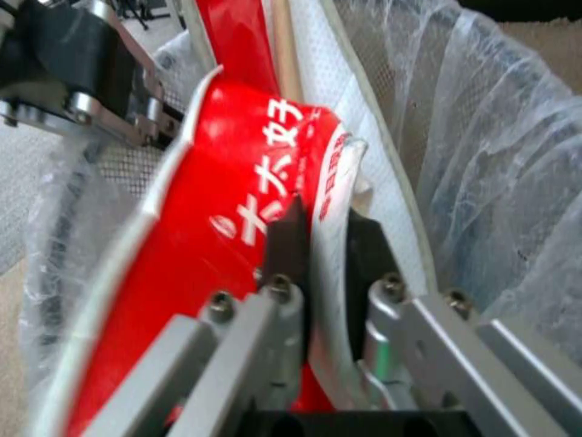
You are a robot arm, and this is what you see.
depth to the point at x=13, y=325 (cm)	55
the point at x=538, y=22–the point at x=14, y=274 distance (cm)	123
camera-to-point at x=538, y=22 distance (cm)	66
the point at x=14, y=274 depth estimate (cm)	62
